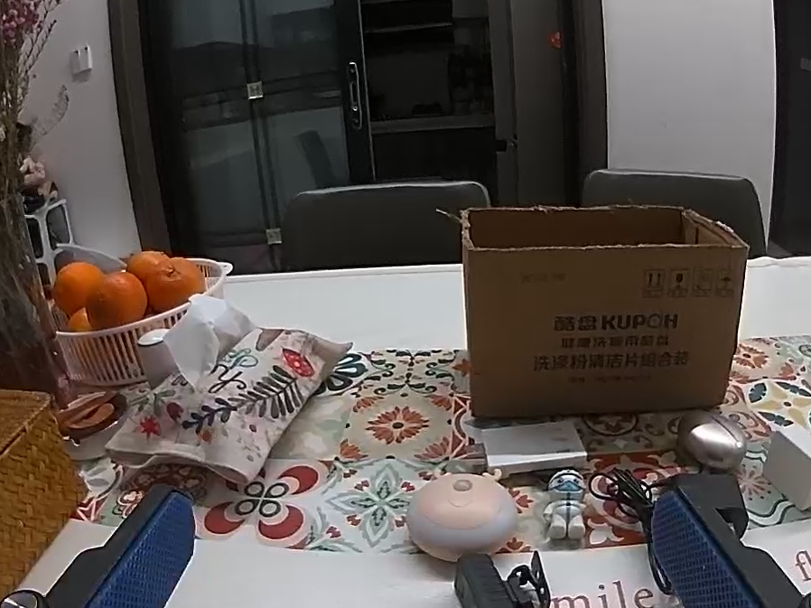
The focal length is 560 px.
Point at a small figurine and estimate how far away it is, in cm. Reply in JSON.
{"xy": [562, 514], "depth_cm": 33.7}
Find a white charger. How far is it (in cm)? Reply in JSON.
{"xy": [797, 461], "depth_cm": 31.9}
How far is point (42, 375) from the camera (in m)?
0.464
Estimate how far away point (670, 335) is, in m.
0.413
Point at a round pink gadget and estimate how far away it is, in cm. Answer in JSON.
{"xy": [456, 514], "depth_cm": 32.4}
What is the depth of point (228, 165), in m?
1.740
